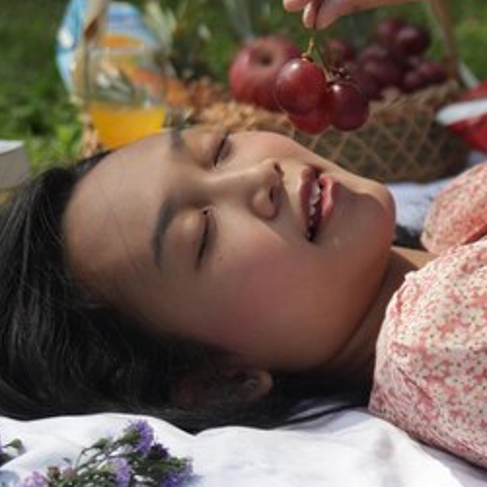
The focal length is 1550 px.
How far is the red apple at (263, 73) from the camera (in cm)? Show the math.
Edges: (273, 35), (247, 105)
Physical span ≈ 20.8 cm
Apparent span = √((273 - 247)² + (105 - 35)²) = 75 px
Distance = focal length × physical span / apparent span = 1550 × 20.8 / 75 = 429.9 cm
